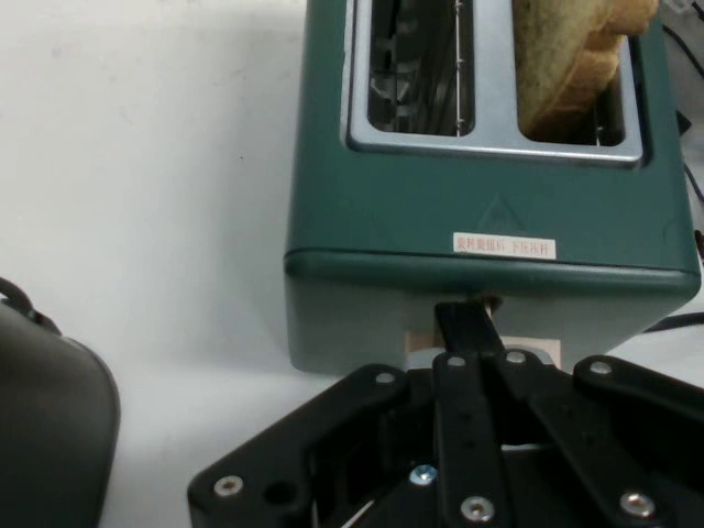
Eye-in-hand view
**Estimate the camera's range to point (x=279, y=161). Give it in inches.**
The camera is 15.2 in from point (x=279, y=161).

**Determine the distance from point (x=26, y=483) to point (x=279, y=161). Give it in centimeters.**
21.6 cm

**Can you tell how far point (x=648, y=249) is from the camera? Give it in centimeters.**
19.6 cm or so.

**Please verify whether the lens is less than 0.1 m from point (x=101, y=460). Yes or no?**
No

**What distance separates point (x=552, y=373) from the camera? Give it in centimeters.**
Maybe 14.5 cm.

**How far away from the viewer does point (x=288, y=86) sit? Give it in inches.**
It's 16.1 in away.

